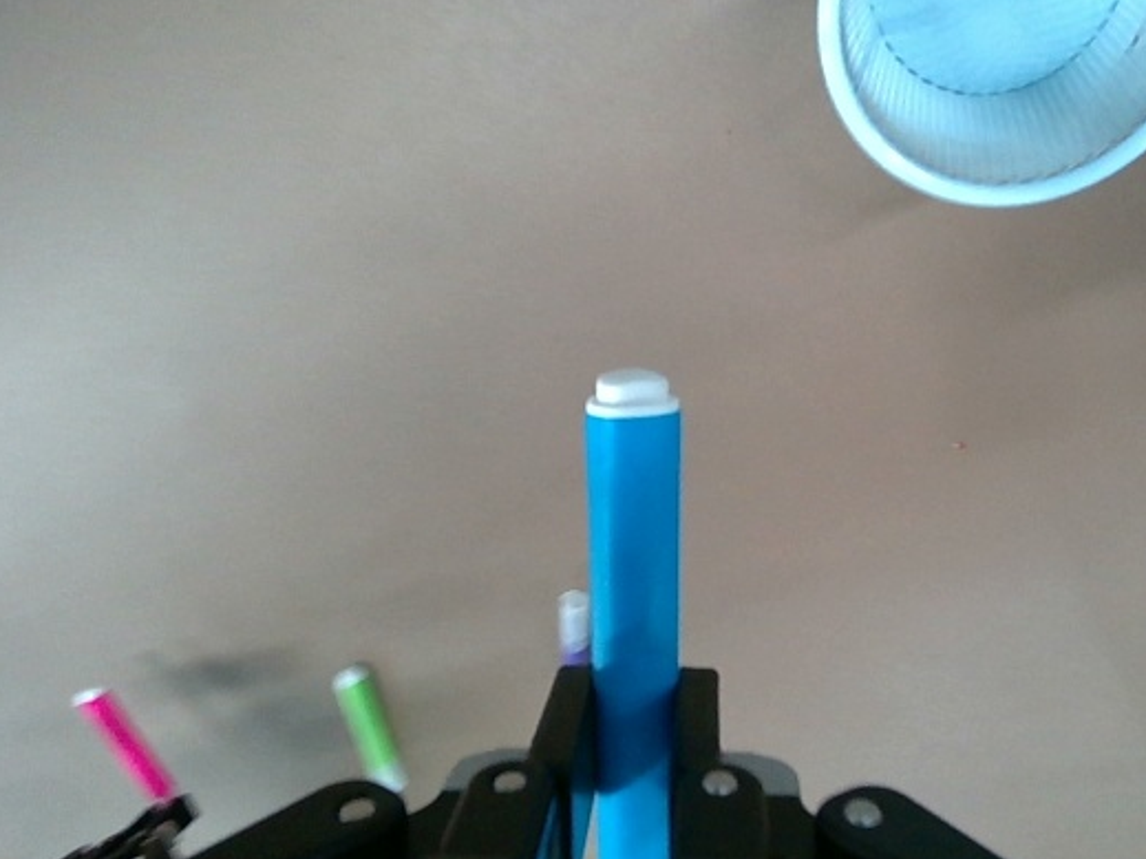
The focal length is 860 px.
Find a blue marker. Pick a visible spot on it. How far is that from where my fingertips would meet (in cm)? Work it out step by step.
Where the fingertips would meet: at (642, 720), depth ≈ 16.4 cm
Blue marker: at (632, 559), depth ≈ 13.5 cm
Forward = object depth - fingertip depth = 13.5 - 16.4 = -2.9 cm
Right of the fingertips ≈ 0.0 cm
Down from the fingertips ≈ -3.6 cm
Straight-line distance = sqrt(forward^2 + right^2 + down^2) = sqrt((-2.9)^2 + 0.0^2 + (-3.6)^2) = 4.6 cm
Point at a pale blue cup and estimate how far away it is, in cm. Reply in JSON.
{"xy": [1027, 20], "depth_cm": 26.8}
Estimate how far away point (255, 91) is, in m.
0.351
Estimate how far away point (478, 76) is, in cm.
32.6
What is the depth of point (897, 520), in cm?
39.3
